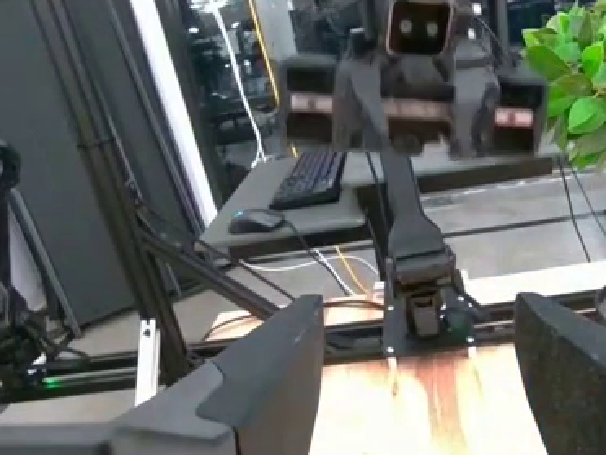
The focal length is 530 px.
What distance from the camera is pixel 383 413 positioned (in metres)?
0.61

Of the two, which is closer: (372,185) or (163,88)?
(372,185)

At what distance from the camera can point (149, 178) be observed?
3.33 metres

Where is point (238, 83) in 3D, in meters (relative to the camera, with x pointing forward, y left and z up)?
(3.631, 0.419, 0.969)

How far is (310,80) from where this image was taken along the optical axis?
0.36 m

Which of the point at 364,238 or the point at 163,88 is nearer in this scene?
the point at 364,238

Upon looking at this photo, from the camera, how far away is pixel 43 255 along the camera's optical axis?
2947 millimetres

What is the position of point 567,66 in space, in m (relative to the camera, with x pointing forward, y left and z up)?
(0.407, -0.219, 0.134)

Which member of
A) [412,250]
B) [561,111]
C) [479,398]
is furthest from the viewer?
[412,250]

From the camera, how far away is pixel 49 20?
608 millimetres

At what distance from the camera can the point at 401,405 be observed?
0.61 meters

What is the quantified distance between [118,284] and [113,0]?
1.67m

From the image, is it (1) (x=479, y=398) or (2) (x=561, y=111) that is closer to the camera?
(2) (x=561, y=111)

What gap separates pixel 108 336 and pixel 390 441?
2601mm

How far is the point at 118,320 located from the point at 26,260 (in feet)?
1.84

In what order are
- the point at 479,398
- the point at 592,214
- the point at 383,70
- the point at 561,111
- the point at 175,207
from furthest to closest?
the point at 175,207 → the point at 592,214 → the point at 479,398 → the point at 561,111 → the point at 383,70

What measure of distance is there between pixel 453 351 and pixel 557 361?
24.87 inches

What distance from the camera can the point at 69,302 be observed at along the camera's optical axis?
301.8 centimetres

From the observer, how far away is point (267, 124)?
3704mm

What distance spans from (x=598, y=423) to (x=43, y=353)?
2.911ft

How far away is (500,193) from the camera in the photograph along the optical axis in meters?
3.40

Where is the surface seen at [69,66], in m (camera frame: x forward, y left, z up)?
(0.625, 0.258, 0.181)

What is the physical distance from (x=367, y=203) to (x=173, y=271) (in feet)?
1.50
